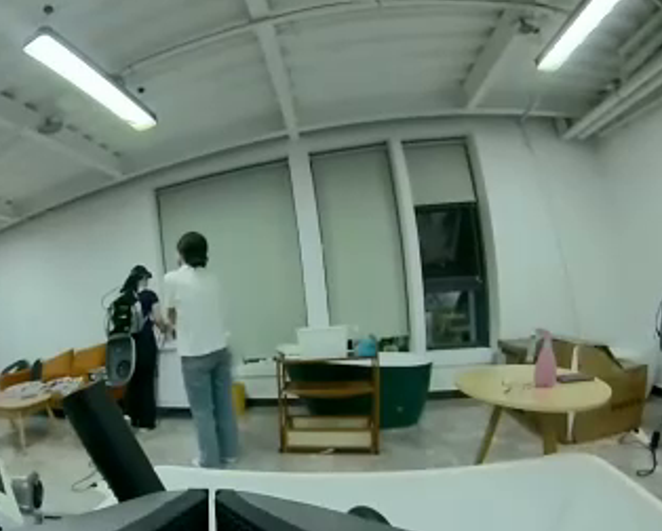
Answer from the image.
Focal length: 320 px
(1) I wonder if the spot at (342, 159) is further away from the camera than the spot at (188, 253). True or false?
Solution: True.
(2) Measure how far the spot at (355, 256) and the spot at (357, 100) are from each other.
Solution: Approximately 4.9 ft.
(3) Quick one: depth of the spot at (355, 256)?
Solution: Approximately 10.8 ft.
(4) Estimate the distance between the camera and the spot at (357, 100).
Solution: Approximately 10.1 ft.
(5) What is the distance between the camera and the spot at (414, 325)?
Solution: Approximately 10.3 ft.
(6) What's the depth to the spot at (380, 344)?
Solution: Approximately 10.6 ft.
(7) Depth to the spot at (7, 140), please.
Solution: Approximately 6.0 ft.
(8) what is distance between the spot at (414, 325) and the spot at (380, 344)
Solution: Approximately 1.2 ft.
